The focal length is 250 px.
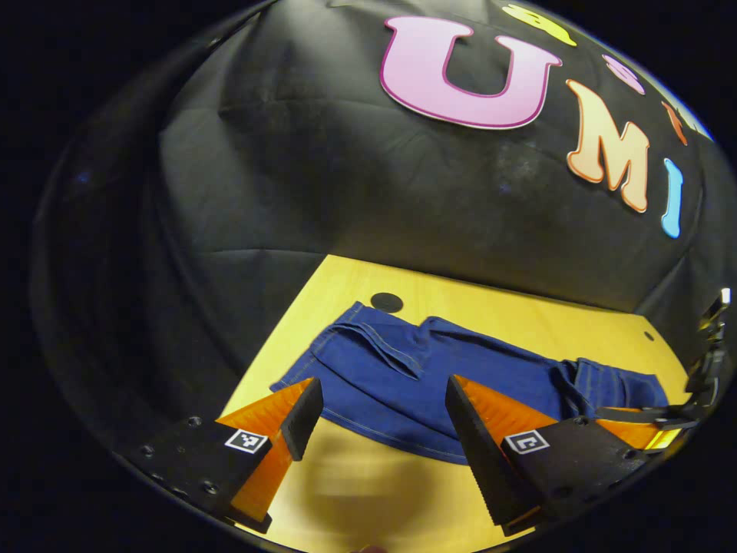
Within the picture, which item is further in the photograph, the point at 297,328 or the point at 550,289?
the point at 550,289

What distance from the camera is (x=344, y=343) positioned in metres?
0.28

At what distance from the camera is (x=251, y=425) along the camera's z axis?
82 millimetres

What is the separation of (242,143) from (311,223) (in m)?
0.23

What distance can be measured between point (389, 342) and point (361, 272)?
0.729 ft

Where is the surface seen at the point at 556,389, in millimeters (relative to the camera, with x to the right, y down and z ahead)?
(249, 173, 225)

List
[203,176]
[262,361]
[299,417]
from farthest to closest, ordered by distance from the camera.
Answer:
[203,176] → [262,361] → [299,417]

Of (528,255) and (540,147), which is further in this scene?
(528,255)

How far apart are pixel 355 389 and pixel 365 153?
38.2 centimetres

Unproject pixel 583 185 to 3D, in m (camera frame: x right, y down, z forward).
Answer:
(0.401, -0.203, 0.301)

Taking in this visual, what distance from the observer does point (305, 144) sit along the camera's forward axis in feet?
1.17

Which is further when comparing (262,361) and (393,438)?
(262,361)

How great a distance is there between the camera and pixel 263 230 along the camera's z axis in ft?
1.50

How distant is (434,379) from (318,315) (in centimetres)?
19.0

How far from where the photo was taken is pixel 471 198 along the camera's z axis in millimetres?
374

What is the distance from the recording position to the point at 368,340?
0.27 meters

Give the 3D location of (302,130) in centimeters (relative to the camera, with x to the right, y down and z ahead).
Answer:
(-11.7, -28.1, 33.8)

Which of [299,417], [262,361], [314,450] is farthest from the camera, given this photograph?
[262,361]

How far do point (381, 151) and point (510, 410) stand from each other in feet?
1.33

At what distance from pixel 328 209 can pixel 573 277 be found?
0.56m

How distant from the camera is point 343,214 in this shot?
435mm

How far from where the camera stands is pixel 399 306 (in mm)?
393

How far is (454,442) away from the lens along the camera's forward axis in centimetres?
17.5
